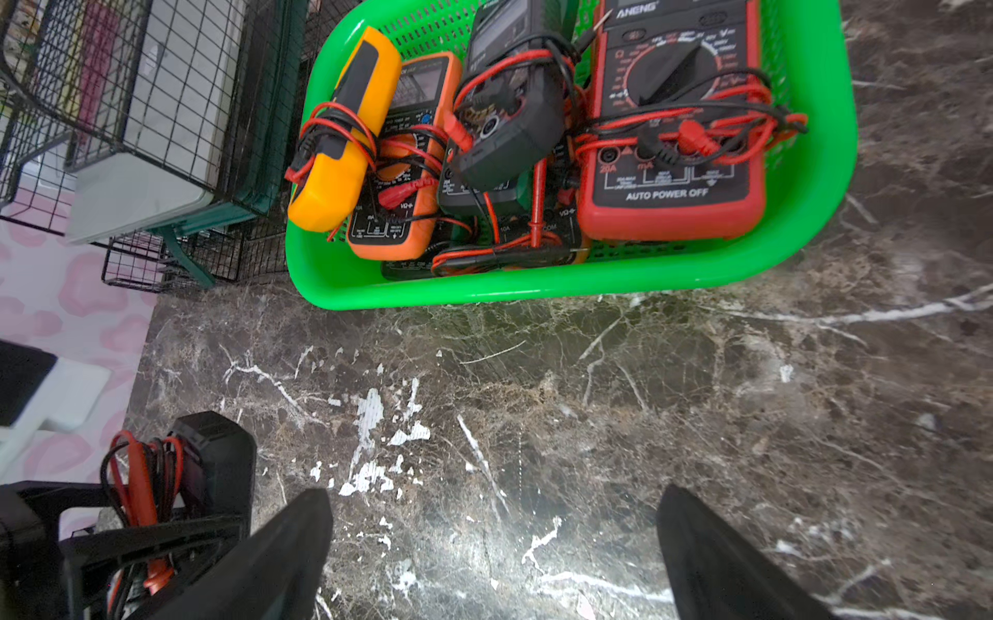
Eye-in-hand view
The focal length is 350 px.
If the end effector should aim straight at the green basket seen at 822,72, what in-plane move is needed?
Answer: 157 millimetres to the right, 109 millimetres up
Gripper vs the orange multimeter seen at 391,225 in the camera picture: move up or move down to point straight at it?
Answer: up
How far must I translate sideways so my jaws align with the orange multimeter seen at 391,225?
Answer: 82 millimetres to the left
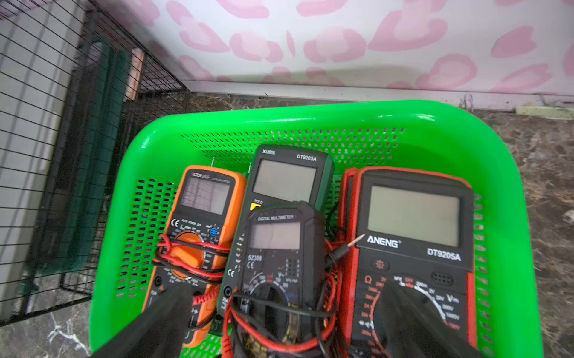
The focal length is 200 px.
If the end effector should aim straight at the green basket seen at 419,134, what in-plane move is needed?
Answer: 118 millimetres to the right, 41 millimetres up
How far must I translate sideways so my jaws align with the small black digital multimeter seen at 291,172?
Answer: 6 millimetres to the right
